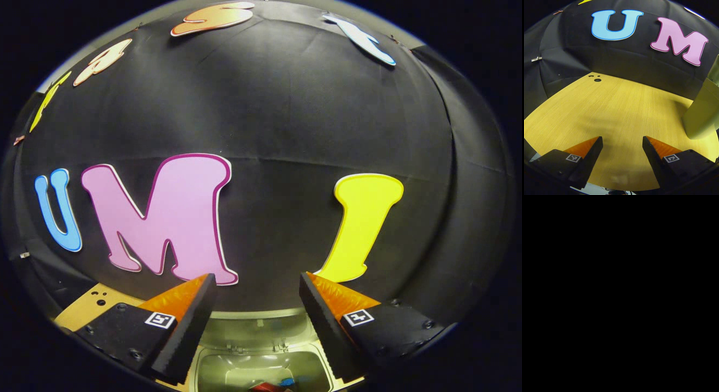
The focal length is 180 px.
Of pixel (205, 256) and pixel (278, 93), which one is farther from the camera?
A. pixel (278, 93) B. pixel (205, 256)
B. pixel (205, 256)
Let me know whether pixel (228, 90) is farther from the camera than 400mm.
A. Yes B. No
B. No
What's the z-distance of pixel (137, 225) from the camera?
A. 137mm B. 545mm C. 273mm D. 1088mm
C. 273mm
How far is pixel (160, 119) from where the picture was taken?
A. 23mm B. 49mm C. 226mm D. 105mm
C. 226mm
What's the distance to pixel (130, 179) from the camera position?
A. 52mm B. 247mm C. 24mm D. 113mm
B. 247mm
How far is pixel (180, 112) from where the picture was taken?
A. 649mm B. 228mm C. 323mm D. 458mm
B. 228mm
